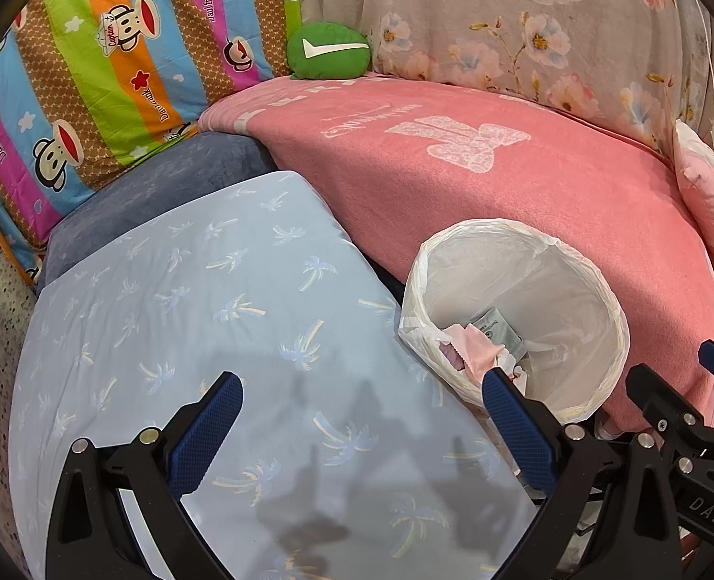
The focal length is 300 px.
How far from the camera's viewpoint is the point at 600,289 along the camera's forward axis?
0.256m

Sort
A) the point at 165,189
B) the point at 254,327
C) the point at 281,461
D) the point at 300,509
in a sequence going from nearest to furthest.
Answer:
the point at 300,509, the point at 281,461, the point at 254,327, the point at 165,189

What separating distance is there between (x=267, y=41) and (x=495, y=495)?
1.402 meters

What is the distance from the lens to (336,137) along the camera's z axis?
1.617 ft

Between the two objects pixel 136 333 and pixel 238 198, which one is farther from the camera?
pixel 238 198

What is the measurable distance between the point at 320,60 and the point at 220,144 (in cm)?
60.2

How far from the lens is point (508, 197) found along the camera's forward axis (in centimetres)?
33.6

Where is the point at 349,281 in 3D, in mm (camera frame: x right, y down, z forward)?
(-8, -9, 311)

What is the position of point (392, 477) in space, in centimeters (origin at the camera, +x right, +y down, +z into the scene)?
(2.5, 13.6, 18.1)

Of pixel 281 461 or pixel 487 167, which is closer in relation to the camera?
pixel 281 461

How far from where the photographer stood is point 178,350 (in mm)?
263

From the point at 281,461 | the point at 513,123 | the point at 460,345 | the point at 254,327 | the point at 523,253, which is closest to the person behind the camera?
the point at 281,461

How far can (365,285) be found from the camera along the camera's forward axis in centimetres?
30.4

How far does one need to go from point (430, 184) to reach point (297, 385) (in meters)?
0.322

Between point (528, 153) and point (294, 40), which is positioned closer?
point (528, 153)

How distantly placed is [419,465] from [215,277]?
30.0cm

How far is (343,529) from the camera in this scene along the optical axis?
0.510 ft

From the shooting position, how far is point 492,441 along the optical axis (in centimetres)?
19.2

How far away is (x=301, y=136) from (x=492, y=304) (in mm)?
491

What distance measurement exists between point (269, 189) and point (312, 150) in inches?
5.90

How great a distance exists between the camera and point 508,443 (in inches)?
3.24

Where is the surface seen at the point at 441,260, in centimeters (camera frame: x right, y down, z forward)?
(10.0, -3.5, 33.8)

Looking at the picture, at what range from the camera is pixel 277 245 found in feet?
1.182
